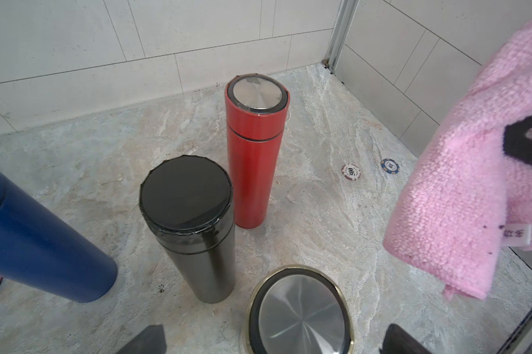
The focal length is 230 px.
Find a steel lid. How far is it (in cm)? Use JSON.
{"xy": [255, 92], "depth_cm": 22.2}
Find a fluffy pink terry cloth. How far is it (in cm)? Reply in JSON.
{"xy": [472, 190], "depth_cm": 13.9}
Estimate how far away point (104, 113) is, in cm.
47.6
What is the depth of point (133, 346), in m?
0.079
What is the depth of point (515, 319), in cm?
37.2
